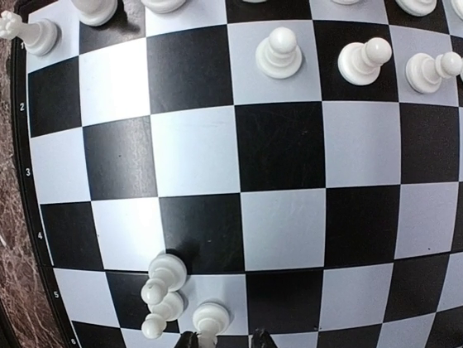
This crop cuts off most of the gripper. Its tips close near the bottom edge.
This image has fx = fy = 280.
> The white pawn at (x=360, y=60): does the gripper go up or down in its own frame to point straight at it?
up
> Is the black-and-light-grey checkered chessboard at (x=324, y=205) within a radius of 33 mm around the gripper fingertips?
no
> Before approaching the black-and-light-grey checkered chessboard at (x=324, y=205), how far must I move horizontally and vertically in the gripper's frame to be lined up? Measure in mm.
37 mm right, then 42 mm up
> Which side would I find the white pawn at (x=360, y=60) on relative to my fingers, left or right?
right
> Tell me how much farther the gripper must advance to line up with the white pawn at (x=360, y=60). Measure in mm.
around 29 mm
